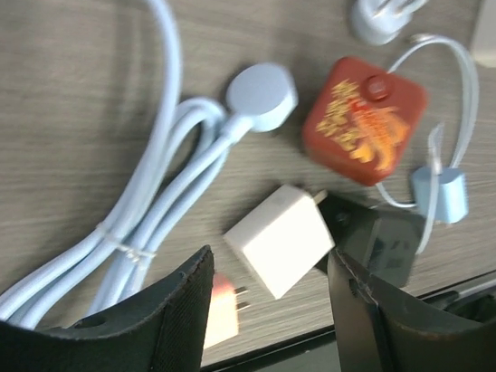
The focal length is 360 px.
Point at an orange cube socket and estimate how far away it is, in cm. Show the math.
Position in the image: (364, 118)
Endpoints: (337, 171), (386, 72)
Apparent size = sqrt((386 - 337)^2 + (171 - 72)^2) = 110 px
Physical size: about 6.1 cm
Distance from the camera = focal length * physical size / apparent size = 360 * 6.1 / 110 = 20.0 cm
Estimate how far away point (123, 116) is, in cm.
18.2
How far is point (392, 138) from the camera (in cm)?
19.4
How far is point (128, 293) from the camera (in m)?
0.176
